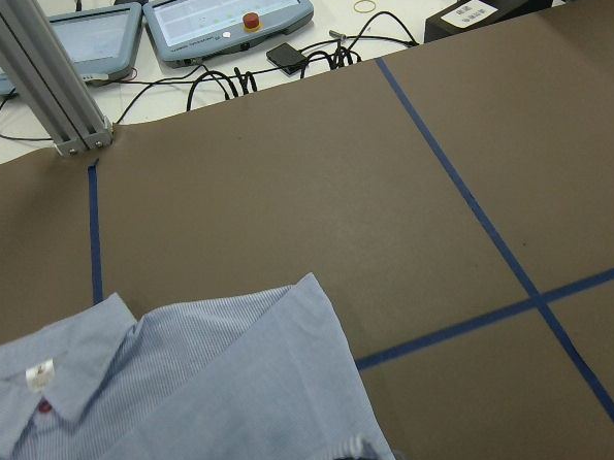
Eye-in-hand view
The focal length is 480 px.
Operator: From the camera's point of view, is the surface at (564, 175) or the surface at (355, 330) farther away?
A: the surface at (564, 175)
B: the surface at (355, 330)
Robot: A
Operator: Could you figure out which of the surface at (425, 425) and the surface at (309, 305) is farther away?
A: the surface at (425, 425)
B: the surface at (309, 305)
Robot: B
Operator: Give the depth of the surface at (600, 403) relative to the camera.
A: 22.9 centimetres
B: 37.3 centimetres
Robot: B
